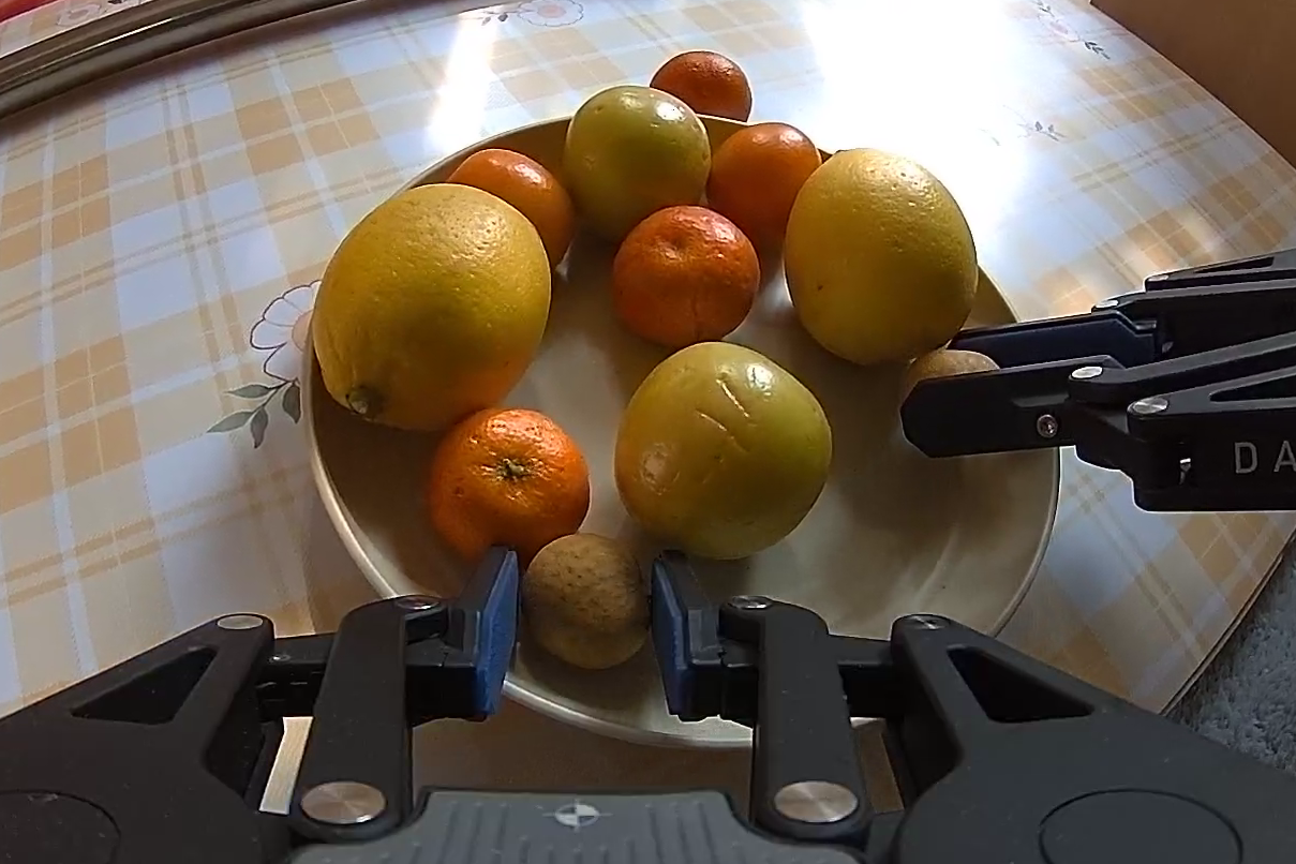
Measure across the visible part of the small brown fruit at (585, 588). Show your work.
Real size ~ 2.6 cm
Opposite edges: (585, 533), (585, 669)
Apparent size = 669 - 533 = 136 px
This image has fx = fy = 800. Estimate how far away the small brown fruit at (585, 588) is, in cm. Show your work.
Depth = focal length * real size / apparent size = 800 * 2.6 / 136 = 15.3 cm
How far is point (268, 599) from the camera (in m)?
0.173
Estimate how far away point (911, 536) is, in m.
0.187
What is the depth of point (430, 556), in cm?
16.7
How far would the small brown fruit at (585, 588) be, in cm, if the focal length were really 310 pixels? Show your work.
Depth = focal length * real size / apparent size = 310 * 2.6 / 136 = 5.9 cm
